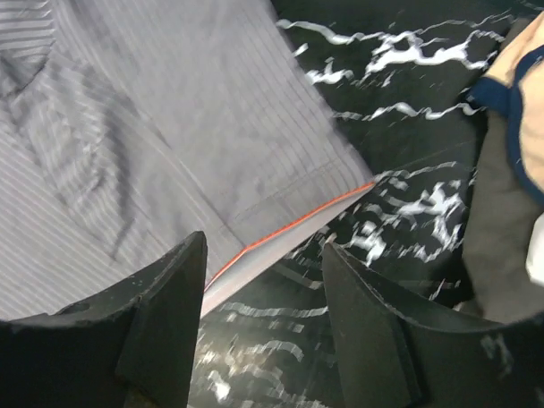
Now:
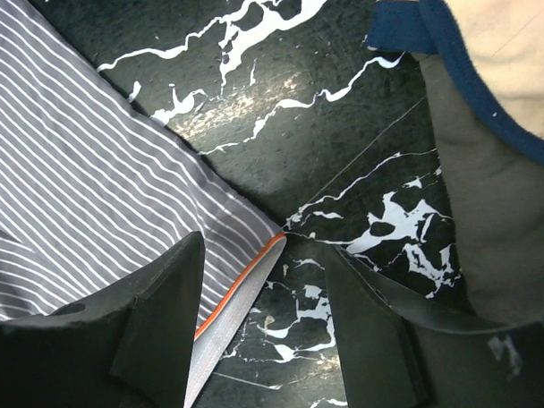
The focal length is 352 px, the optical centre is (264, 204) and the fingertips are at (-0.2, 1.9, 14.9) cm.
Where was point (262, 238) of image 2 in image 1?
[356, 183]
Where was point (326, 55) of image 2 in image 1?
[437, 89]
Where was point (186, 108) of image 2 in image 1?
[333, 79]
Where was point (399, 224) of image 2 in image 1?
[439, 202]
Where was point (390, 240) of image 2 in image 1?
[429, 210]
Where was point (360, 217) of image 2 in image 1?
[418, 190]
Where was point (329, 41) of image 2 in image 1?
[442, 82]
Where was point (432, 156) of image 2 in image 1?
[472, 170]
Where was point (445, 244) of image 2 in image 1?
[459, 222]
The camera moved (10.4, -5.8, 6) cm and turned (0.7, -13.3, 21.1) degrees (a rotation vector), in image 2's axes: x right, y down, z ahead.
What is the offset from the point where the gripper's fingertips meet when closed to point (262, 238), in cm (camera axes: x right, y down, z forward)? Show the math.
Match in image 1: (356, 183)
Lens distortion: small
Corrected for the turn = (356, 183) rotated by (-0.7, 13.3, -21.1) degrees = (434, 135)
Disparity in x = 434 - 262 = 172 px
Pixels from centre = 434 - 264 = 170 px
Depth = (focal length * move right - pixels from centre * move ahead) / disparity = (352 * 10.4 - 170 * 6) / 172 = (3660.8 - 1020) / 172 = 2640.8 / 172 = 15.4 cm
Right of the camera = (x - centre x) * depth / focal length = (262 - 264) * 15.4 / 352 = -0.1 cm
Down from the camera = (y - centre y) * depth / focal length = (238 - 204) * 15.4 / 352 = 1.5 cm
From the fingertips = (right, down, depth) - fingertips = (-0.1, 1.5, 15.4) - (-0.2, 1.9, 14.9) = (0.1, -0.4, 0.5) cm
If I closed now, would that point be between the fingertips? maybe
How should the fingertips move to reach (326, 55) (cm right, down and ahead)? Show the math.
Match in image 1: (437, 89)
Lens distortion: small
Corrected for the turn = (437, 89) rotated by (-0.7, 13.3, -21.1) degrees = (486, 0)
Disparity in x = 486 - 326 = 160 px
Pixels from centre = 486 - 264 = 222 px
Depth = (focal length * move right - pixels from centre * move ahead) / disparity = (352 * 10.4 - 222 * 6) / 160 = (3660.8 - 1332) / 160 = 2328.8 / 160 = 14.6 cm
Right of the camera = (x - centre x) * depth / focal length = (326 - 264) * 14.6 / 352 = 2.6 cm
Down from the camera = (y - centre y) * depth / focal length = (55 - 204) * 14.6 / 352 = -6.2 cm
From the fingertips = (right, down, depth) - fingertips = (2.6, -6.2, 14.6) - (-0.2, 1.9, 14.9) = (2.8, -8.1, -0.3) cm
If I closed now, would that point be between the fingertips? no
